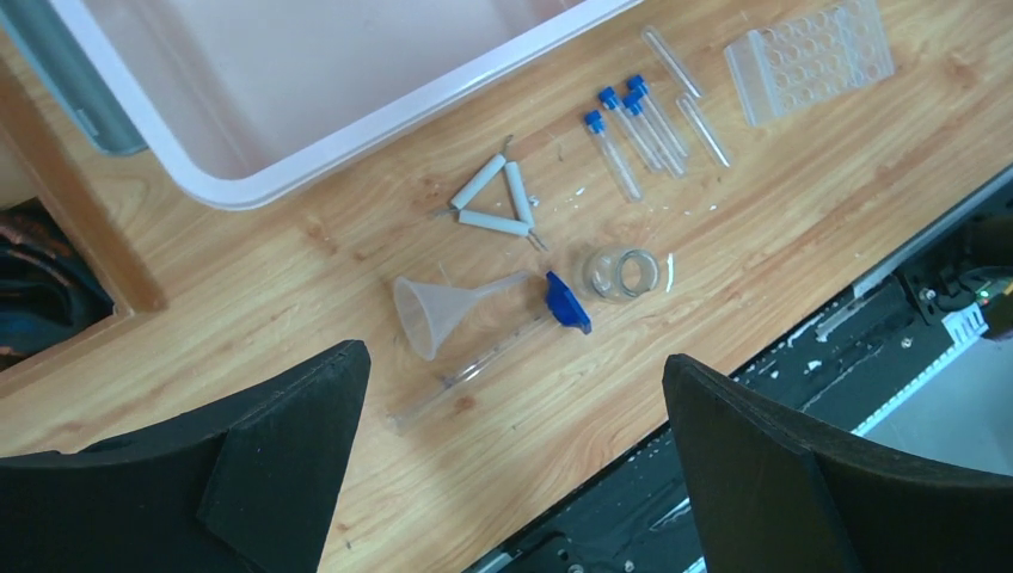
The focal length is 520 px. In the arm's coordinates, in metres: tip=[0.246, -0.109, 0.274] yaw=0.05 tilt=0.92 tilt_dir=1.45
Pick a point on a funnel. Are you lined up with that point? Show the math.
Funnel: pixel (434, 305)
Where the gripper would land, going straight down: (447, 324)
Offset right in the image ≈ -0.010 m
Offset up in the image ≈ 0.014 m
Image right, in the arm's axes = (cos(yaw), sin(yaw)) = (cos(0.05), sin(0.05)) = (0.999, 0.050)
Image up, in the arm's axes = (-sin(yaw), cos(yaw)) = (-0.050, 0.999)
Move = offset right · image right + offset up · image up = -0.010 · (0.999, 0.050) + 0.014 · (-0.050, 0.999) = (-0.011, 0.013) m
Target = tip + move = (0.246, -0.109) + (-0.011, 0.013) = (0.235, -0.096) m
Distance to move = √((-0.011)² + 0.013²) = 0.017 m
Lined up (within 0.02 m)? 0.017 < 0.02, so yes
